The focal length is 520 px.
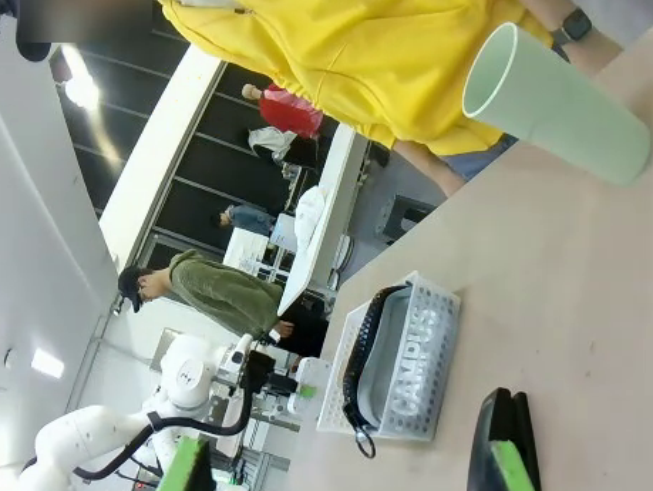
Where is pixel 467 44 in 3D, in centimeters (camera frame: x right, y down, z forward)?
(21.3, -30.8, 72.4)

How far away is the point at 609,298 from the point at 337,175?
1928 mm

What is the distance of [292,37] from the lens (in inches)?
29.05

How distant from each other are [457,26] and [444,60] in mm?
58

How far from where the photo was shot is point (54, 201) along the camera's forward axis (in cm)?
350.9

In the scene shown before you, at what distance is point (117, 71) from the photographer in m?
5.254

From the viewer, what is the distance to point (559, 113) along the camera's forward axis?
36.3 cm

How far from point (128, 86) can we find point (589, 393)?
19.253 ft

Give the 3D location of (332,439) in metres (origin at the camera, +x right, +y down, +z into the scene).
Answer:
(0.012, 0.381, 0.964)

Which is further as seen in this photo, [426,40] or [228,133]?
[228,133]

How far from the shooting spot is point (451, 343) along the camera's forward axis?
62.8cm

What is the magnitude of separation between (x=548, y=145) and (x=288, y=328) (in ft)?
7.285

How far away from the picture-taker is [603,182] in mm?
439

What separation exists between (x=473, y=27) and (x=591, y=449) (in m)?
0.610

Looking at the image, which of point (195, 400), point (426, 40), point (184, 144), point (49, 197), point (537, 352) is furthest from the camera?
point (184, 144)

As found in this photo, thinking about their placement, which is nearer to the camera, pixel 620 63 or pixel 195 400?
pixel 620 63

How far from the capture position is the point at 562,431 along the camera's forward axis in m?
0.376

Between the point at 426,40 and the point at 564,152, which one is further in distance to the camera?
the point at 426,40

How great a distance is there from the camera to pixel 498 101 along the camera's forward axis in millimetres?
365

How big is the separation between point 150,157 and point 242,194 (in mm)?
1258

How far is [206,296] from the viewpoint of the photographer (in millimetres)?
2565

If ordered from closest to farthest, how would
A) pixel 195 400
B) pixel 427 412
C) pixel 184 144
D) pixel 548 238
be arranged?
pixel 548 238, pixel 427 412, pixel 195 400, pixel 184 144

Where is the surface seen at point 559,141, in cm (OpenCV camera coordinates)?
(18.9, -8.7, 38.4)
